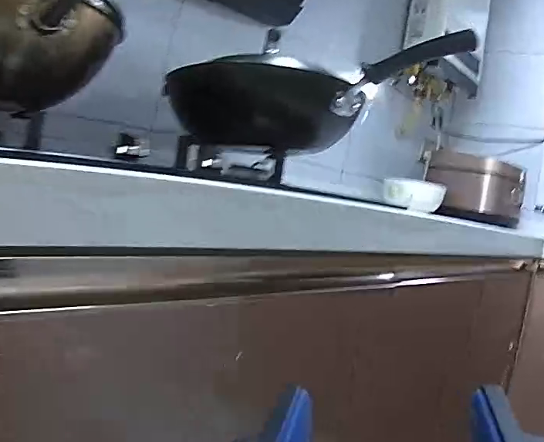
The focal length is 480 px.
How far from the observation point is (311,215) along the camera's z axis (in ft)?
1.25

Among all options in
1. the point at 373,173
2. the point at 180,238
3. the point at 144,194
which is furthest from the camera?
the point at 373,173

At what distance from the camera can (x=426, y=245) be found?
0.52 m

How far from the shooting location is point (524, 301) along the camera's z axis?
2.934 feet

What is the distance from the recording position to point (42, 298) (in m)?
0.24

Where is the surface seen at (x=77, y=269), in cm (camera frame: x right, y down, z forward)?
(-11.5, 2.5, 26.0)

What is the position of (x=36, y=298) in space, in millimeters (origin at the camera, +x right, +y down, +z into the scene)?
(-136, 38, 243)

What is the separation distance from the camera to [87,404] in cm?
26.9

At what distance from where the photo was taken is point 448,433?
702mm

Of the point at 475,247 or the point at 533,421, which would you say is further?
the point at 533,421

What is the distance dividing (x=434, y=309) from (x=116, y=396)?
0.44 metres

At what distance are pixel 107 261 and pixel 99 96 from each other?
0.64 meters

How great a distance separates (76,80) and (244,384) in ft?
1.21

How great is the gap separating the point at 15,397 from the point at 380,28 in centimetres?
136.3

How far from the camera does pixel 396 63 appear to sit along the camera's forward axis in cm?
58.9

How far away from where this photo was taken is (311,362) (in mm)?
420

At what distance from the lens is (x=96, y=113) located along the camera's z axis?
818 mm

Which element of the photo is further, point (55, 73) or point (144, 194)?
point (55, 73)

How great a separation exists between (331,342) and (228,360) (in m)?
0.13

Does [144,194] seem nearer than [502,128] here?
Yes

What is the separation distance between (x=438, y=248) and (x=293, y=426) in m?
0.49

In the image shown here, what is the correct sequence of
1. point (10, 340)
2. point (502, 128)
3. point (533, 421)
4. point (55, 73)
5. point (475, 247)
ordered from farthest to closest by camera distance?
point (502, 128), point (533, 421), point (475, 247), point (55, 73), point (10, 340)

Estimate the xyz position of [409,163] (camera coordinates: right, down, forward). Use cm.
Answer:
(44.7, -19.6, 151.6)
